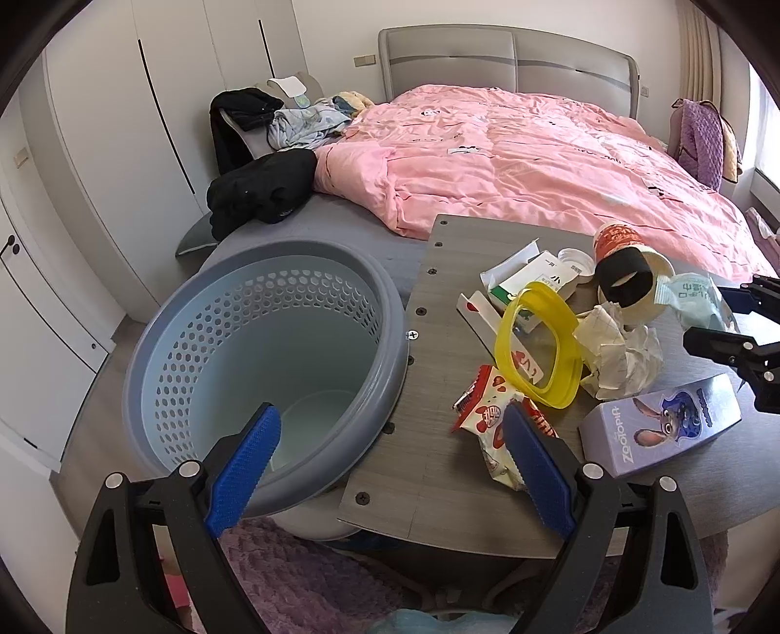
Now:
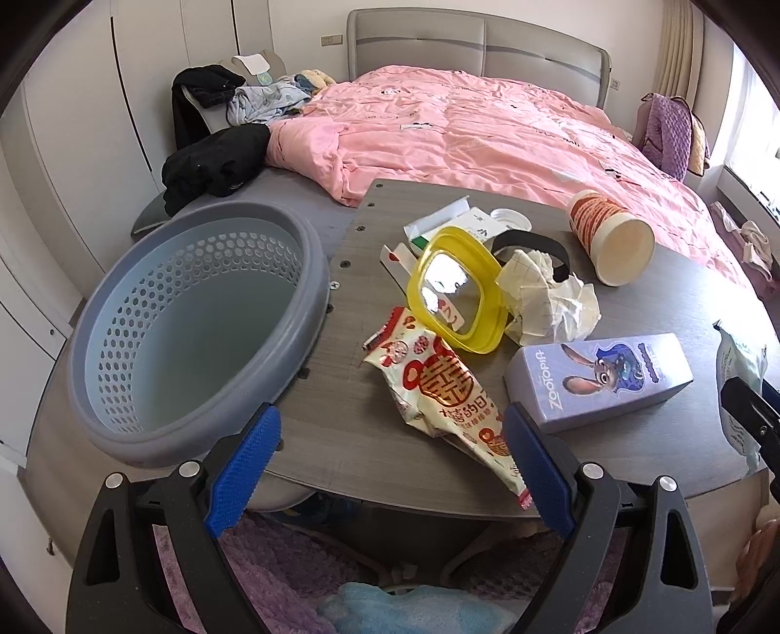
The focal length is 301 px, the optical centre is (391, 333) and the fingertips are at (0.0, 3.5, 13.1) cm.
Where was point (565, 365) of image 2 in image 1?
[636, 418]
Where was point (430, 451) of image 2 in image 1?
[513, 503]
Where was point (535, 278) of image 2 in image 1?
[614, 335]
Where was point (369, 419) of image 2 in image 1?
[456, 474]
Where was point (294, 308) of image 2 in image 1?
[380, 363]
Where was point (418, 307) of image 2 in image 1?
[506, 366]
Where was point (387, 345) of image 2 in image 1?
[481, 409]
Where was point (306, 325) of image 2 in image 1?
[393, 380]
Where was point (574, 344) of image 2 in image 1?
[643, 396]
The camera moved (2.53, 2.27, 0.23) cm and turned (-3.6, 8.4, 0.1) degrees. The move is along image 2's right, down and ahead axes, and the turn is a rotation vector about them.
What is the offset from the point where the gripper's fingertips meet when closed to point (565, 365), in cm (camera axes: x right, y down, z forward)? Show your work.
Same point in image 1: (636, 418)
Lens distortion: too large to triangulate
Estimated depth ≈ 14.2 cm
Right of the camera ≈ 9.4 cm
Down from the camera ≈ 1.7 cm
Offset = (right, down, depth) − fingertips = (9.4, 1.7, 14.2) − (0.0, 3.5, 13.1) = (9.4, -1.8, 1.1) cm
Would the fingertips close on that exact spot? no
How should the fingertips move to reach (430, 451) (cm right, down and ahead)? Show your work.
Same point in image 1: (513, 503)
Lens distortion: too large to triangulate
Estimated depth ≈ 15.1 cm
Right of the camera ≈ 2.1 cm
Down from the camera ≈ 6.3 cm
Offset = (right, down, depth) − fingertips = (2.1, 6.3, 15.1) − (0.0, 3.5, 13.1) = (2.1, 2.8, 2.0) cm
Would the fingertips close on that exact spot? no
